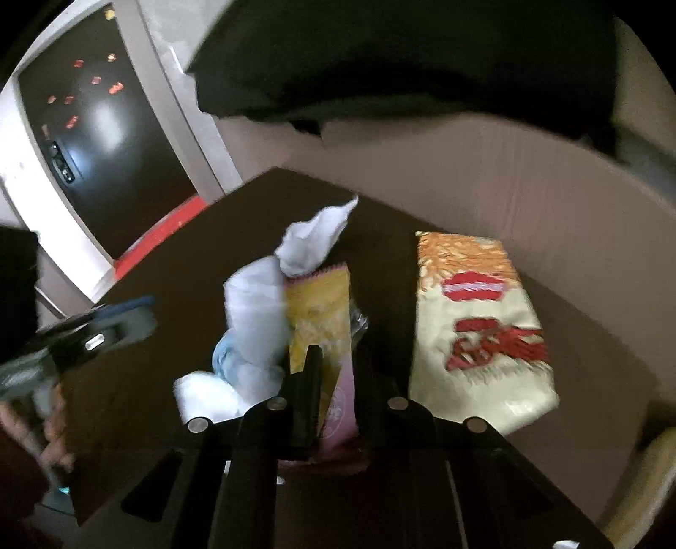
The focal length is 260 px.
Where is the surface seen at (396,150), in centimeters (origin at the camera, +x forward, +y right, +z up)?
(20.3, 5.4, 12.0)

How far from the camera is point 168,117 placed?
472 mm

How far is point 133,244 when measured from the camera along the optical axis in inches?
67.48

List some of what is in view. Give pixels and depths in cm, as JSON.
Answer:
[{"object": "larger cream snack bag", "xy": [478, 321], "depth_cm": 12.6}, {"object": "twisted white tissue", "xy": [313, 241], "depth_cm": 20.0}]

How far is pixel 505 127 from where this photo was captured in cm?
11.2

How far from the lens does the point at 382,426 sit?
0.070 meters

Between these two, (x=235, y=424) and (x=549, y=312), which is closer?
(x=235, y=424)

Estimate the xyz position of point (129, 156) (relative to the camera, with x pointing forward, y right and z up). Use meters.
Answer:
(1.323, -1.572, 0.996)

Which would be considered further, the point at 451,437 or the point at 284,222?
the point at 284,222

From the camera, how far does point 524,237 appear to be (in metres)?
0.153

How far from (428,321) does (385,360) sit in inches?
1.45

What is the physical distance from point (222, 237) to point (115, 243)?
2.188m

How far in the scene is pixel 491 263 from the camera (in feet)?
0.506

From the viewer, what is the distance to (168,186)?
5.476 ft

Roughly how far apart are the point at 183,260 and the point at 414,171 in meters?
0.283

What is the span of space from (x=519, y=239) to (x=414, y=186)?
0.105 meters

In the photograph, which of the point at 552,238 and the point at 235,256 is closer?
the point at 552,238

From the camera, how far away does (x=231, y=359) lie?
126 mm
